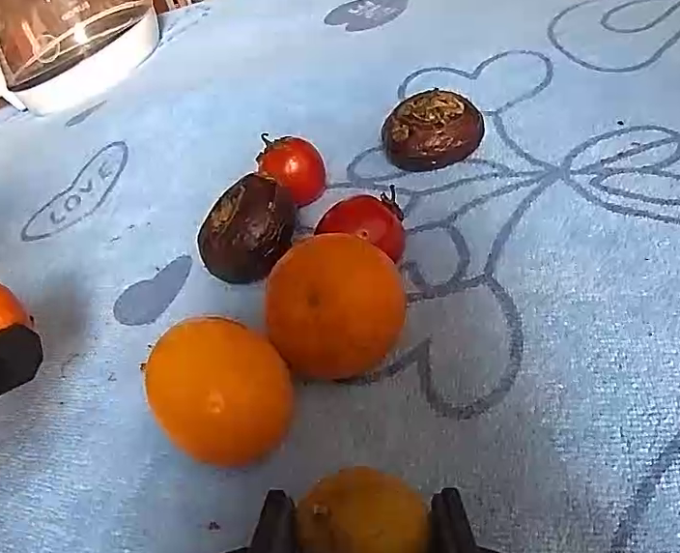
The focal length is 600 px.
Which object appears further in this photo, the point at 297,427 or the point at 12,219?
the point at 12,219

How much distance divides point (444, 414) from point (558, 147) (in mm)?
128

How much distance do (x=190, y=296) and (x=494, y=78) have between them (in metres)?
0.177

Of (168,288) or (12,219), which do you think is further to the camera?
(12,219)

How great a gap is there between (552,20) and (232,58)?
214 mm

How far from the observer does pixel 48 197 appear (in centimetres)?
32.5

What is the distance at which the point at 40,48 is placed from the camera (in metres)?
0.421

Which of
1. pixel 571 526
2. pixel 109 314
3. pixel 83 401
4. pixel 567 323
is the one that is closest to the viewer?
pixel 571 526

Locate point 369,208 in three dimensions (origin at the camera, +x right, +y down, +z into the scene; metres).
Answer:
(0.009, -0.021, 0.186)

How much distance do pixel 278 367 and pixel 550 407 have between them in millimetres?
70

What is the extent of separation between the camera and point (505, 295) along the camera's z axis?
0.174 meters

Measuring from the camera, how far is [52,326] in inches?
9.04

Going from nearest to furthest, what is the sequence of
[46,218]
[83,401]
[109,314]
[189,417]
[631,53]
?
[189,417], [83,401], [109,314], [631,53], [46,218]

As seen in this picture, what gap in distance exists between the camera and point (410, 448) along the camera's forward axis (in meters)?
0.145

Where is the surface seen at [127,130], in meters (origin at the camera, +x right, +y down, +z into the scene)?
(-0.134, -0.095, 0.354)

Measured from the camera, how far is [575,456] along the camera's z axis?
0.426 feet

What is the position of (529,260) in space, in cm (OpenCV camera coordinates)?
(6.0, -0.6, 18.1)

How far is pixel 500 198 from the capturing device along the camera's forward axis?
0.207 m

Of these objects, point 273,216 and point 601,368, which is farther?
point 273,216

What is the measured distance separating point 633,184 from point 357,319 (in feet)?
0.392

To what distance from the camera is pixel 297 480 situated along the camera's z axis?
0.148 m

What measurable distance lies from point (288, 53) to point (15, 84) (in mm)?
261

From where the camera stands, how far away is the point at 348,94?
0.989ft
